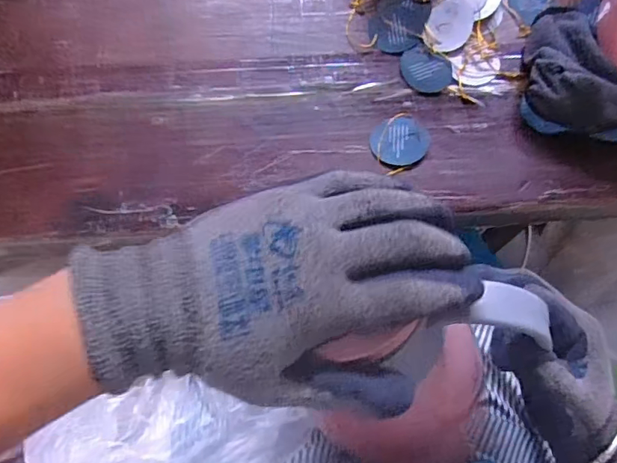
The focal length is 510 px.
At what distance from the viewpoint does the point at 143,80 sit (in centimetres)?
50.6

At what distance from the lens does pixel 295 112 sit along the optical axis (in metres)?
0.484

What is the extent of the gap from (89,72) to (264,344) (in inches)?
15.77

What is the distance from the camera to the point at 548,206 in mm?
454

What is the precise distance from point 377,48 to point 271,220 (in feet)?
1.079

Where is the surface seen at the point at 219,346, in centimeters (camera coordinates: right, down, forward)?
(-3.7, 4.9, 22.0)

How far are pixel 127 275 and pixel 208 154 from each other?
0.260 meters

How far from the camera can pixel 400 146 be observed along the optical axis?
46.3 centimetres

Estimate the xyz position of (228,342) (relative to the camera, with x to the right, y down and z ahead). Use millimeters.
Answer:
(-33, 47, 219)

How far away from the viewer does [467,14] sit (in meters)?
0.486

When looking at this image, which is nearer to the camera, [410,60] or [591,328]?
[591,328]

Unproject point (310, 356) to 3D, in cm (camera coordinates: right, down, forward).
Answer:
(0.2, 5.6, 22.7)

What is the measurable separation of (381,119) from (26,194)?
0.321 m

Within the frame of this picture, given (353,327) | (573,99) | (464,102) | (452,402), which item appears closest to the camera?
(353,327)

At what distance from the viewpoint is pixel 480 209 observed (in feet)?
1.503

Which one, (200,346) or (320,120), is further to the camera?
(320,120)

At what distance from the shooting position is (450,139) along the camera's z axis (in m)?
0.469

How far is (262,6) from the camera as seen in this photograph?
52.5 centimetres

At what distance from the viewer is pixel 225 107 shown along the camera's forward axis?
490mm

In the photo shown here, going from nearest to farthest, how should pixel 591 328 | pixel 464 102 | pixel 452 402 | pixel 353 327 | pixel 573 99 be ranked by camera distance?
pixel 353 327 < pixel 591 328 < pixel 452 402 < pixel 573 99 < pixel 464 102

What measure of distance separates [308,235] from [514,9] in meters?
0.414

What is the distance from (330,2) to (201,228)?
36.7 centimetres

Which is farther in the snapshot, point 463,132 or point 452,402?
point 463,132
